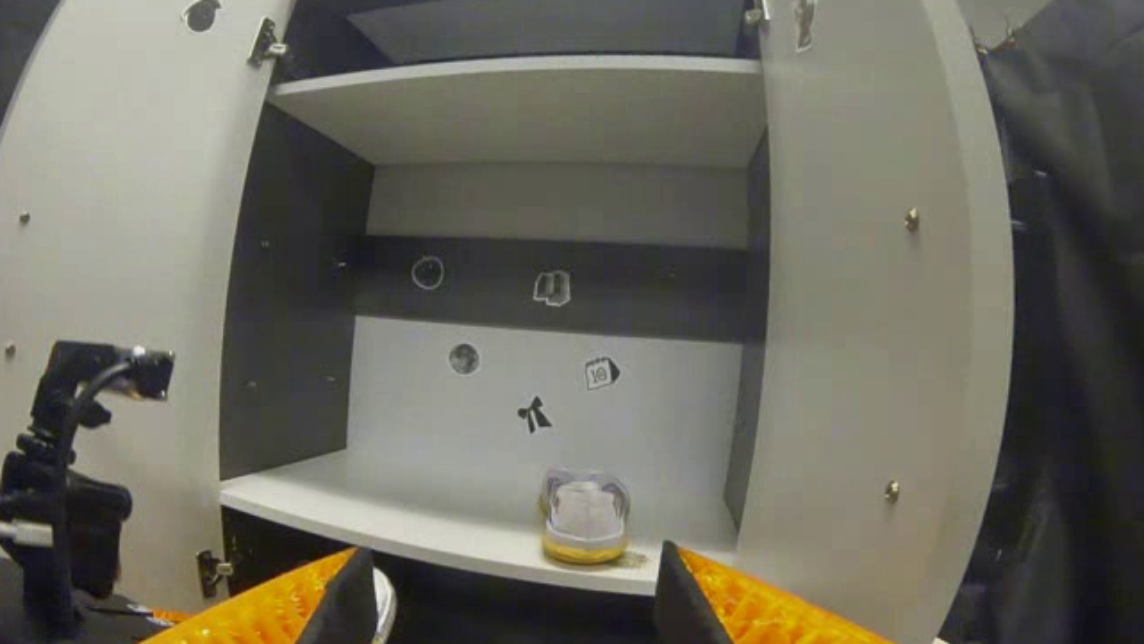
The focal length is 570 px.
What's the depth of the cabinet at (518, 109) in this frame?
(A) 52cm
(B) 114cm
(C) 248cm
A
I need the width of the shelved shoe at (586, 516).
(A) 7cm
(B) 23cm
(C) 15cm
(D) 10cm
A
